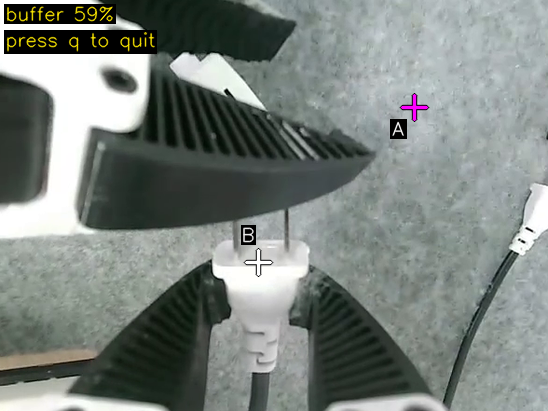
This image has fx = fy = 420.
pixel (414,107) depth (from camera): 0.224 m
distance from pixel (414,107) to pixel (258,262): 0.148 m
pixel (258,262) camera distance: 0.119 m
